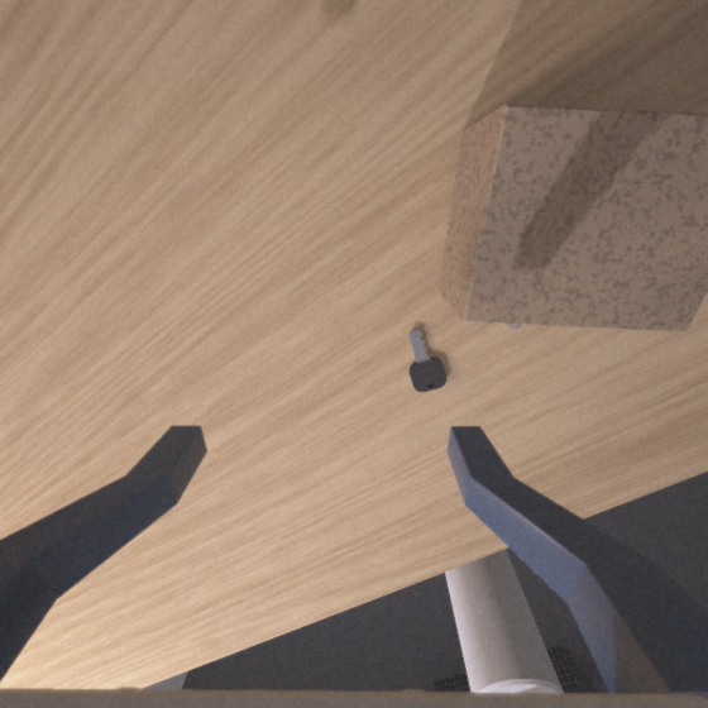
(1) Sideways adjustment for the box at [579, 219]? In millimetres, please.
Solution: right by 85
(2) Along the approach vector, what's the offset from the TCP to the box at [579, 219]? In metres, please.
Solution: 0.033
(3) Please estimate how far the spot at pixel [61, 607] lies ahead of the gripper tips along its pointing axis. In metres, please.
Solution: 0.084
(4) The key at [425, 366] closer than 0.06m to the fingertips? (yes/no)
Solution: no
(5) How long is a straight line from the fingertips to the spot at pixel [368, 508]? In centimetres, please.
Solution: 15.9
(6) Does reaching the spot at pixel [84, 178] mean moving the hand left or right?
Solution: left
